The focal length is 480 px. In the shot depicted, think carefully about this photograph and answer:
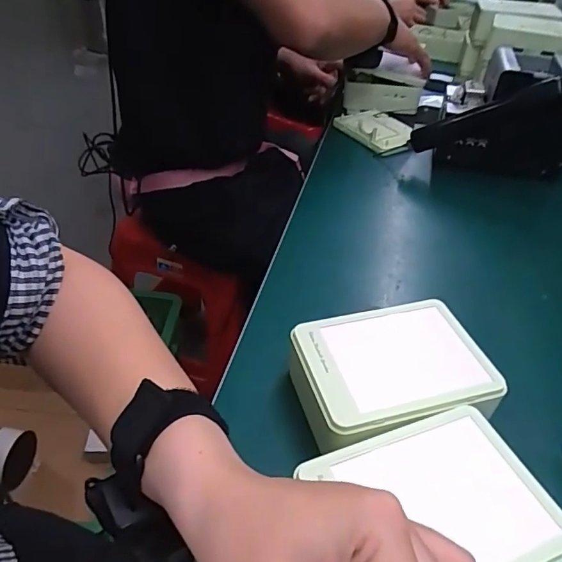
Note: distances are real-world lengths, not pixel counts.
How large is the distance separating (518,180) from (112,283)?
0.632m

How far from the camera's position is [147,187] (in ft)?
2.923

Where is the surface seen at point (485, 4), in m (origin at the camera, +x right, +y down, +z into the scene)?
(0.377, -0.509, 0.891)

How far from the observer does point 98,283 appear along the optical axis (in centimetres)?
31.6

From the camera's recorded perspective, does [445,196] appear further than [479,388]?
Yes

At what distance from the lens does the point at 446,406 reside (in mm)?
338

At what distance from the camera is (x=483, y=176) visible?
0.738 metres

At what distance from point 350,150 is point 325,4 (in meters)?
0.209

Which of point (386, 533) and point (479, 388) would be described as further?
point (479, 388)

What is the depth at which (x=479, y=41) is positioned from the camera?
0.897 m

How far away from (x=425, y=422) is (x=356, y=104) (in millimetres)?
731

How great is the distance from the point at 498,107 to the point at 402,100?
0.269 meters

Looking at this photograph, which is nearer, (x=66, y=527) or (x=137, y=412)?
(x=137, y=412)

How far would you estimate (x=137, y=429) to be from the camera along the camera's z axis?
238 millimetres

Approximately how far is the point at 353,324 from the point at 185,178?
55.4 centimetres

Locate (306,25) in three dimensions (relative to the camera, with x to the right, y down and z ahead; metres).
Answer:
(0.038, -0.383, 0.726)

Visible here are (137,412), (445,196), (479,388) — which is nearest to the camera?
(137,412)

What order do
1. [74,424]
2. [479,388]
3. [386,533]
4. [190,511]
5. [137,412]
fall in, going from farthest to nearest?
[74,424]
[479,388]
[137,412]
[190,511]
[386,533]

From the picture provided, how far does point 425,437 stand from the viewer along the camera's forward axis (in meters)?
0.321

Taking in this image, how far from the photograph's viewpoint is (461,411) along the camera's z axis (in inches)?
13.16

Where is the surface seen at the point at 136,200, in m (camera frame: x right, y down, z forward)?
(-0.277, -0.155, 0.926)

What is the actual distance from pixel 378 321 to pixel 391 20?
22.13 inches

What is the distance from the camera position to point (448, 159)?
2.438 feet
